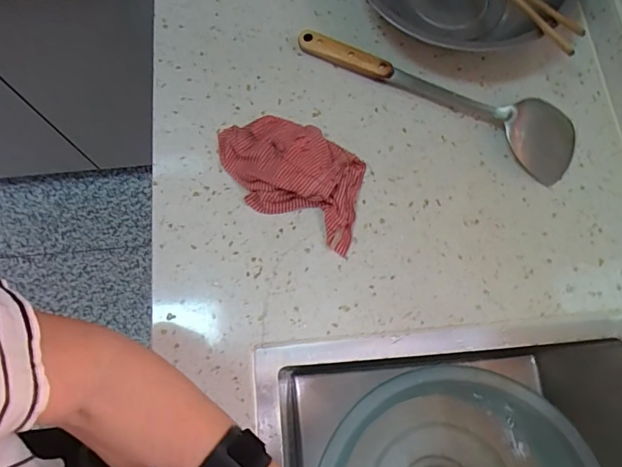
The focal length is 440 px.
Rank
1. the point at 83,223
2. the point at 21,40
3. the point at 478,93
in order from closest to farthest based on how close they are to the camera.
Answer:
the point at 478,93, the point at 21,40, the point at 83,223

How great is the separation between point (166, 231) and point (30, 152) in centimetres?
92.8

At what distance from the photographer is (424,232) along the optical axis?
51.7 cm

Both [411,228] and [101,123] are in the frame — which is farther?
[101,123]

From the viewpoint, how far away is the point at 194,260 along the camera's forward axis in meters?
0.509

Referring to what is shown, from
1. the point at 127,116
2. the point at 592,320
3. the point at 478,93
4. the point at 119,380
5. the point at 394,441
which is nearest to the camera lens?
the point at 119,380

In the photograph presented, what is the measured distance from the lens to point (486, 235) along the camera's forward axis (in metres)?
0.516

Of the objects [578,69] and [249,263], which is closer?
[249,263]

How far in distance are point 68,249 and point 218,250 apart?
3.388ft

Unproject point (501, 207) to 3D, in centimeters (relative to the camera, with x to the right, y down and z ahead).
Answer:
(22.5, -3.0, 52.4)

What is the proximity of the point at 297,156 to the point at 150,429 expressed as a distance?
0.316 m

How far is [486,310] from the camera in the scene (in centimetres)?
49.4

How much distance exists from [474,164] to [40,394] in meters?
0.488

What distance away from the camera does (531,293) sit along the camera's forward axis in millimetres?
500

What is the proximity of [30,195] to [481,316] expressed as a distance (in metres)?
1.418

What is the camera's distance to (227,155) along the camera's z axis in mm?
536

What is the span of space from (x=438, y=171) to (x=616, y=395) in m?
0.421

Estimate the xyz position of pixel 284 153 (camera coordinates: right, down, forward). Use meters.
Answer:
(-0.031, -0.090, 0.505)

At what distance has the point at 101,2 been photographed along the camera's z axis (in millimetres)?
675

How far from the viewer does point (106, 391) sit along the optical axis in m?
0.284

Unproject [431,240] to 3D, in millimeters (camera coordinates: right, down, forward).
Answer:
(140, 8, 515)

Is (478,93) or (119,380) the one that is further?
(478,93)

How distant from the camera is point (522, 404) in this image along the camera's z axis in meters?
0.554
